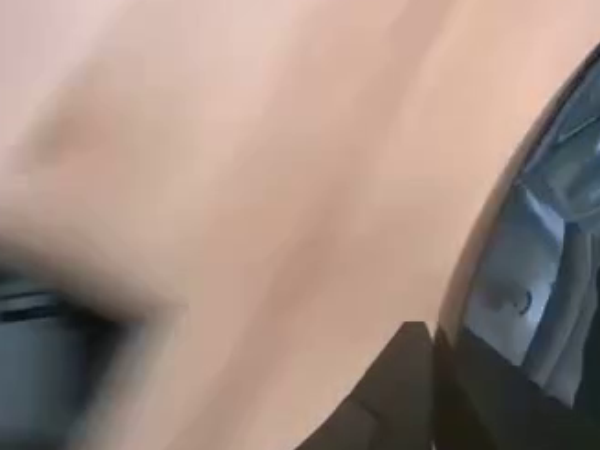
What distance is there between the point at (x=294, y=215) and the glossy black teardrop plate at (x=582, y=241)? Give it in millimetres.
It's about 107mm.
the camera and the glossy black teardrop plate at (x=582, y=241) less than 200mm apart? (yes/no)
yes
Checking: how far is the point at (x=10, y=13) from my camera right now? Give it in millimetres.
176mm, roughly.
